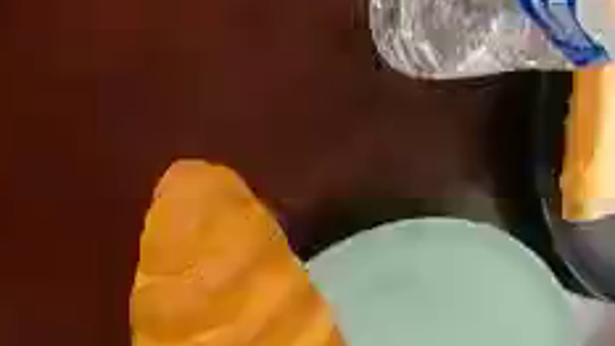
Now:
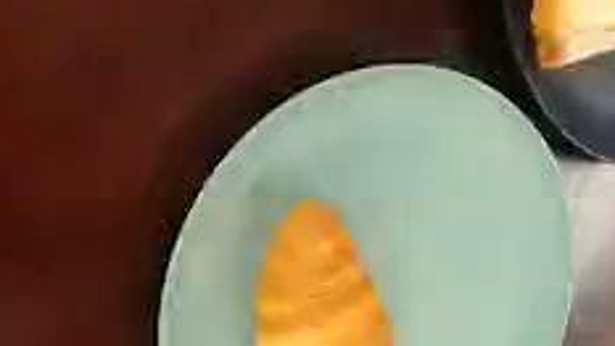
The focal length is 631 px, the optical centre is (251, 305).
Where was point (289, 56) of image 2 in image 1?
[331, 202]
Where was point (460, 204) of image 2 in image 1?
[477, 341]
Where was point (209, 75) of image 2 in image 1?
hidden
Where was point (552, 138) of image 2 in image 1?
[570, 284]
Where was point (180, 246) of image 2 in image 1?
out of view
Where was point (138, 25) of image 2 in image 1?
hidden
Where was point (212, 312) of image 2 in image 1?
out of view
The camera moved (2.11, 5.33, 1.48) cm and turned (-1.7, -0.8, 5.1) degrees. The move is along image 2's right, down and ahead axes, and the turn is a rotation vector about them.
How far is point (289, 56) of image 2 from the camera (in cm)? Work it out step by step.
Match in image 1: (331, 202)
Lens distortion: small
Without the rotation = (331, 202) rotated by (1.7, 0.8, -5.1) degrees = (330, 175)
Disparity in y = 175 - 56 = 119 px
Pixels from centre = 175 - 305 = -130 px
Depth = (focal length · move down - pixels from centre · move ahead) / disparity = (631 · 5.33 - (-130) · 1.48) / 119 = (3363.23 - (-192.4)) / 119 = 3555.63 / 119 = 29.9 cm
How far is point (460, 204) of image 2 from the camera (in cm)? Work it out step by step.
Match in image 1: (477, 341)
Lens distortion: small
Without the rotation = (477, 341) rotated by (1.7, 0.8, -5.1) degrees = (488, 302)
Disparity in y = 302 - 204 = 98 px
Pixels from centre = 302 - 305 = -3 px
Depth = (focal length · move down - pixels from centre · move ahead) / disparity = (631 · 5.33 - (-3) · 1.48) / 98 = (3363.23 - (-4.44)) / 98 = 3367.67 / 98 = 34.4 cm
